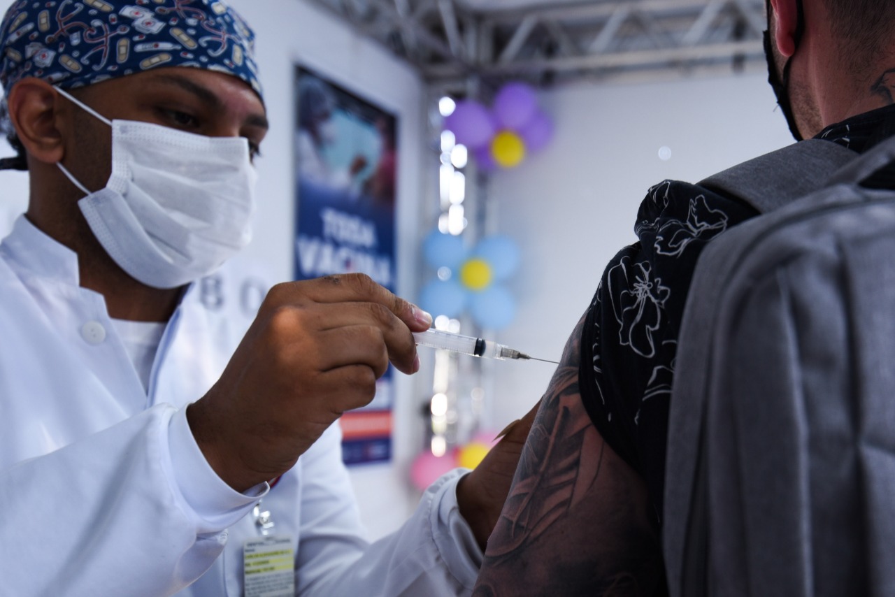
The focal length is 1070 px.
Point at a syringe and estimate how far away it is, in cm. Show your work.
Location: (469, 345)
Opposite edges: (414, 335), (555, 361)
Size in pixels = √((555 − 414)² + (361 − 335)²) = 143 px
Physical size ≈ 10.1 cm
Distance from the camera = focal length × physical size / size in pixels = 1070 × 10.1 / 143 = 75.6 cm
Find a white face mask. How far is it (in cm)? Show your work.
Location: (171, 200)
Opposite edges: (58, 163), (249, 233)
Size in pixels = √((249 − 58)² + (233 − 163)²) = 203 px
Physical size ≈ 16.8 cm
Distance from the camera = focal length × physical size / size in pixels = 1070 × 16.8 / 203 = 88.6 cm
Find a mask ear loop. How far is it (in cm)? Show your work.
Location: (89, 112)
Opposite edges: (78, 188), (79, 101)
Size in pixels = √((79 − 78)² + (188 − 101)²) = 87 px
Physical size ≈ 7.2 cm
Distance from the camera = focal length × physical size / size in pixels = 1070 × 7.2 / 87 = 88.6 cm
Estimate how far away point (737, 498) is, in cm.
58.4
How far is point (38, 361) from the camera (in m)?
0.830
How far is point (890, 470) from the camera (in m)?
0.572
